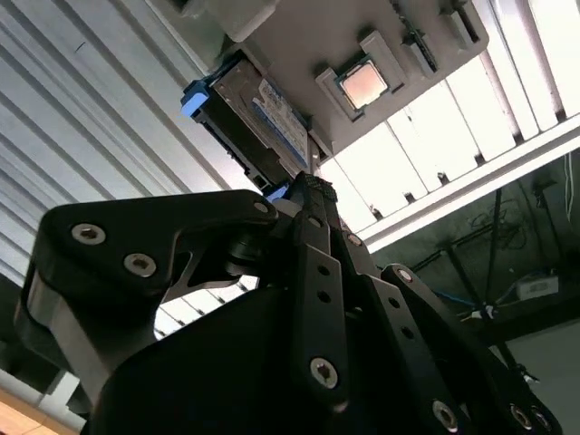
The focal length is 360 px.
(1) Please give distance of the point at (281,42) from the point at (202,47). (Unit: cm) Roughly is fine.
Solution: I'd say 7 centimeters.
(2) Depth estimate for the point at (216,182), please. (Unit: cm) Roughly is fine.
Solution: I'd estimate 40 centimeters.
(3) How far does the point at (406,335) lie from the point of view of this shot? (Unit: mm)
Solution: About 86 millimeters.
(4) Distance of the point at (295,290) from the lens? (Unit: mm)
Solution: Somewhere near 83 millimeters.
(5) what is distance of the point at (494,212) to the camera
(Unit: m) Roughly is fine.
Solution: Close to 1.28 meters.
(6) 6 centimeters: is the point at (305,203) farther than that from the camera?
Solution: yes
